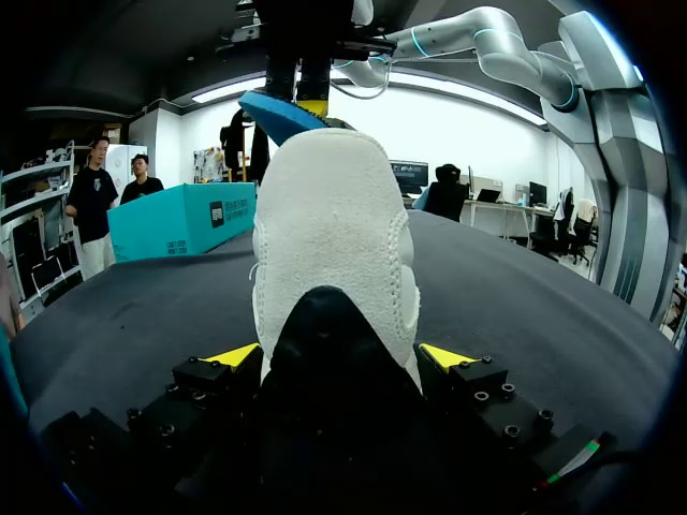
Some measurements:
| point (311, 79) camera range (feet) | 0.4 |
| line length the shoe at (332, 237) to point (183, 146) (feet) | 13.8 |
| distance from camera to point (183, 146) (feet) | 8.9 |
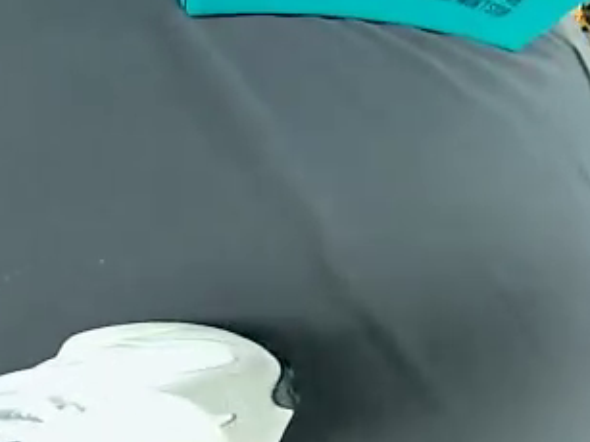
| point (312, 398) camera range (feet) | 0.7 |
| line length point (289, 220) to point (531, 398) (feet) | 0.9 |
| distance from camera to point (531, 398) (feet) | 1.0 |
